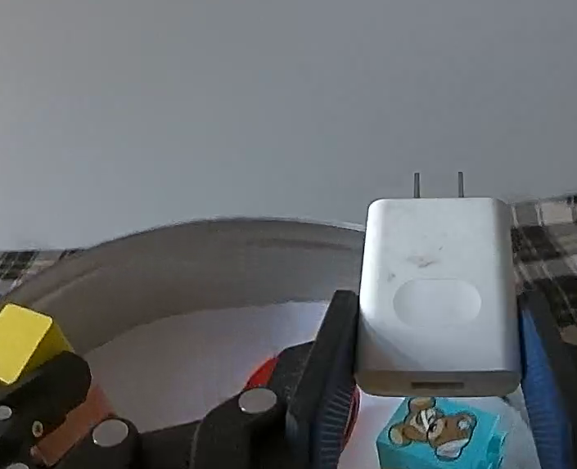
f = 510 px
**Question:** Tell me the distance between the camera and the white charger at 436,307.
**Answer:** ~10.8 cm.

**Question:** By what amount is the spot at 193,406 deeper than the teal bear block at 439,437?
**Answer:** ~7.0 cm.

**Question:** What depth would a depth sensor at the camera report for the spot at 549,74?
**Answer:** ~31.4 cm.

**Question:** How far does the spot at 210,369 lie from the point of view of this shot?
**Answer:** ~26.1 cm.

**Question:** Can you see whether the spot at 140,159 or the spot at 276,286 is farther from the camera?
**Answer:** The spot at 140,159.

